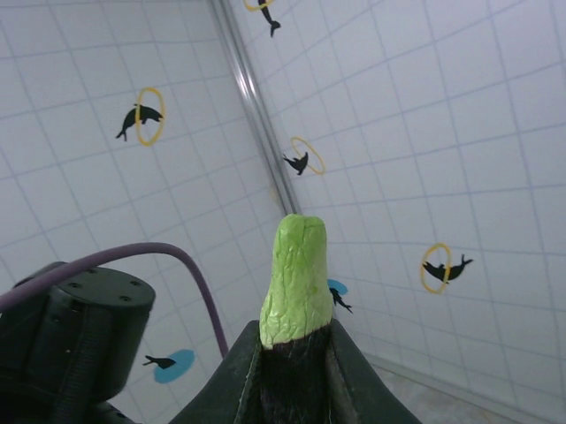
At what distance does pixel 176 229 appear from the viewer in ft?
2.258

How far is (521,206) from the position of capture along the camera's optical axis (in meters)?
0.460

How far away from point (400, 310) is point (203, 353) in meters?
0.414

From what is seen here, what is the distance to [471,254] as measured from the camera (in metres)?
0.541

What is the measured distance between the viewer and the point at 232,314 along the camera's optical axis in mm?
752

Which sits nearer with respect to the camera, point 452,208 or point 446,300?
point 452,208

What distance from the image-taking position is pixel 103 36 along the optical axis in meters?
0.620

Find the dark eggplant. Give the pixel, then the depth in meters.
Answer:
(294, 282), 0.077 meters

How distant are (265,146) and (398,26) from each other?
1.247 feet

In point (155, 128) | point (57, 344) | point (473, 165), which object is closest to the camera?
point (57, 344)

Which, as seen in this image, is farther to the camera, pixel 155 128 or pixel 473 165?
pixel 155 128

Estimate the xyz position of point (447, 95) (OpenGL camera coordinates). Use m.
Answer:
(0.225, 0.164, -0.481)

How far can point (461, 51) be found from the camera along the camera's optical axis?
0.447 m

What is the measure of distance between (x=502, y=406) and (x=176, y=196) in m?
0.698

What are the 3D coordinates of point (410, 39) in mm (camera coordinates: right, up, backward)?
(177, 247, -489)

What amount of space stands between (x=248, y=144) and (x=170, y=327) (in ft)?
1.380

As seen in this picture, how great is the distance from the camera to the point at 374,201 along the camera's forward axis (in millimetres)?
650

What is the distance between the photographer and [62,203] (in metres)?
0.577
